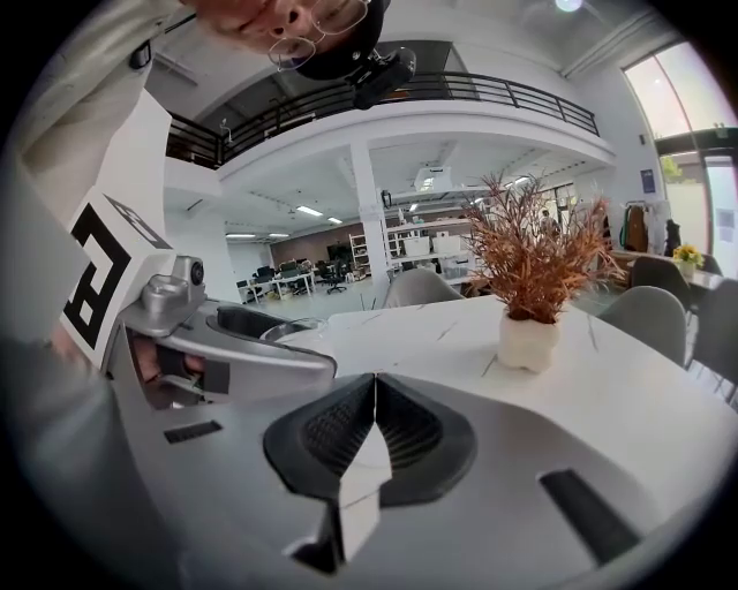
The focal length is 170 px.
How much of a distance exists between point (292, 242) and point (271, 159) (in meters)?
2.835

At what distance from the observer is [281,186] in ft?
8.672

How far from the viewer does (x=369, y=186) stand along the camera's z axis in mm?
2001

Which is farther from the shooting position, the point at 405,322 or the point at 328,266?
the point at 328,266

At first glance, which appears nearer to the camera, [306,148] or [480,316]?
[480,316]

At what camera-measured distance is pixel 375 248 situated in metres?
2.211

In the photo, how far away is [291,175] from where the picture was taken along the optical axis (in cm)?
236.8

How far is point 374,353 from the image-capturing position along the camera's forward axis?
34.4 cm

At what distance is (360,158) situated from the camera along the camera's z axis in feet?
6.249

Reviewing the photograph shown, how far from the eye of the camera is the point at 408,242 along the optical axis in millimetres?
2363

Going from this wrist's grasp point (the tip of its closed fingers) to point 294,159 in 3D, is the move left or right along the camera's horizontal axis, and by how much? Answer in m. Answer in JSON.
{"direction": "left", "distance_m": 1.053}

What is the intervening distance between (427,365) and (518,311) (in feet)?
0.554

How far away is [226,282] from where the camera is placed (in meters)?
3.252

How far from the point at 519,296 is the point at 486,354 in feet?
0.451

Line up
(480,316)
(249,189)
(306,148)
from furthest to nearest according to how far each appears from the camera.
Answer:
1. (249,189)
2. (306,148)
3. (480,316)

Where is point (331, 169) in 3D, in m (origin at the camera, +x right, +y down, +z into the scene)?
(-0.682, -1.938, 2.528)

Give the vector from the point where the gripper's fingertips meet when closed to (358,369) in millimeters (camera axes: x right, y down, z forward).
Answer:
(-20, 101, 196)

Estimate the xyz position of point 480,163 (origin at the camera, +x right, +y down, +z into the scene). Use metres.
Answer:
(2.213, -2.541, 2.778)

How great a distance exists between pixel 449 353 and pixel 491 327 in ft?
0.446

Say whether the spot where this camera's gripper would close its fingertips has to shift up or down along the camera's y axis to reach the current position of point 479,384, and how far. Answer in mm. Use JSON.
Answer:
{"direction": "down", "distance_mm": 91}

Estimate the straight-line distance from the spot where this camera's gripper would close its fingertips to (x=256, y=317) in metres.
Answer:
0.122

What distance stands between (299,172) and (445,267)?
2730 millimetres

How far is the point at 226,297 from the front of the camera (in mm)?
3214

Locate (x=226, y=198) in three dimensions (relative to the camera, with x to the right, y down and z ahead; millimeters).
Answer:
(-2562, -1542, 2316)

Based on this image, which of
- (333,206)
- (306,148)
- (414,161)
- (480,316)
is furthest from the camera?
(333,206)

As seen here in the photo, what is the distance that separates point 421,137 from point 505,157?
208.7cm

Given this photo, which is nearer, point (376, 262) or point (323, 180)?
point (376, 262)
